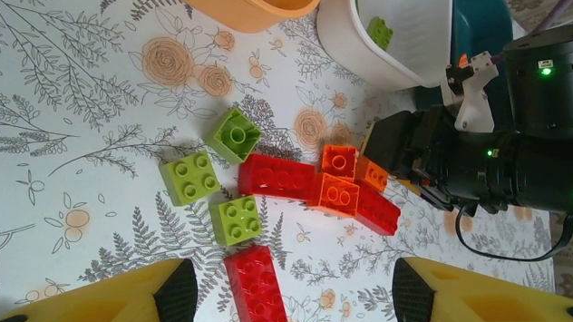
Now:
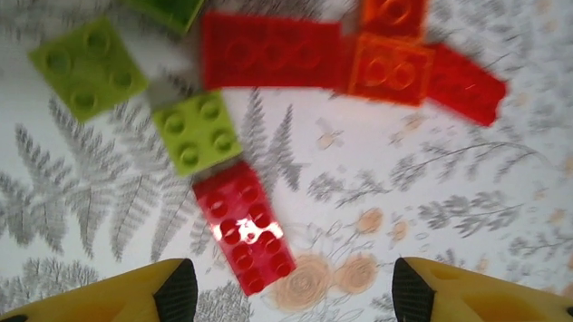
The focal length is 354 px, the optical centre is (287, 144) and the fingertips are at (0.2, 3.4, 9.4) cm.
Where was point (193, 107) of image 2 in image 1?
[241, 203]
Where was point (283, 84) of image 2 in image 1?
[285, 196]
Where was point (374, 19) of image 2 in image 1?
[328, 166]
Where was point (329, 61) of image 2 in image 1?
[308, 186]
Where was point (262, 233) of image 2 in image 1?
[270, 289]
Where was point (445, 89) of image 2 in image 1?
[366, 208]
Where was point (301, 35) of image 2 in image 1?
[295, 170]
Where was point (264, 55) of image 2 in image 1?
[277, 179]
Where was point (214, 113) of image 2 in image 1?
[251, 208]
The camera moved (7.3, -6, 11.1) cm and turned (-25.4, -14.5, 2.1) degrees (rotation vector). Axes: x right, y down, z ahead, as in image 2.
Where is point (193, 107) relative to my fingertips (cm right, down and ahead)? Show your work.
In image 1: (241, 203)
Lens distortion: small
Corrected for the turn = (241, 203) rotated by (25.4, 14.5, -2.1) degrees = (332, 42)
Shift in x = 332 - 193 = 139 px
Pixels from centre = 332 - 287 = 45 px
Depth = (focal length × move right - pixels from centre × move ahead) / shift = (354 × 7.3 - 45 × 11.1) / 139 = (2584.2 - 499.5) / 139 = 2084.7 / 139 = 15.0 cm
Right of the camera = (x - centre x) × depth / focal length = (193 - 287) × 15.0 / 354 = -4.0 cm
Down from the camera = (y - centre y) × depth / focal length = (107 - 144) × 15.0 / 354 = -1.6 cm
From the fingertips = (right, down, depth) - fingertips = (-4.0, -1.6, 15.0) - (0.2, 3.4, 9.4) = (-4.2, -5.0, 5.6) cm
Would closing now pinch that exact spot? no
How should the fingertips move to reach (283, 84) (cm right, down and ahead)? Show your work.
In image 1: (285, 196)
Lens distortion: small
Corrected for the turn = (285, 196) rotated by (25.4, 14.5, -2.1) degrees = (379, 32)
Shift in x = 379 - 283 = 96 px
Pixels from centre = 379 - 287 = 92 px
Depth = (focal length × move right - pixels from centre × move ahead) / shift = (354 × 7.3 - 92 × 11.1) / 96 = (2584.2 - 1021.2) / 96 = 1563 / 96 = 16.3 cm
Right of the camera = (x - centre x) × depth / focal length = (283 - 287) × 16.3 / 354 = -0.2 cm
Down from the camera = (y - centre y) × depth / focal length = (84 - 144) × 16.3 / 354 = -2.8 cm
From the fingertips = (right, down, depth) - fingertips = (-0.2, -2.8, 16.3) - (0.2, 3.4, 9.4) = (-0.4, -6.2, 6.9) cm
Would closing now pinch that exact spot? no
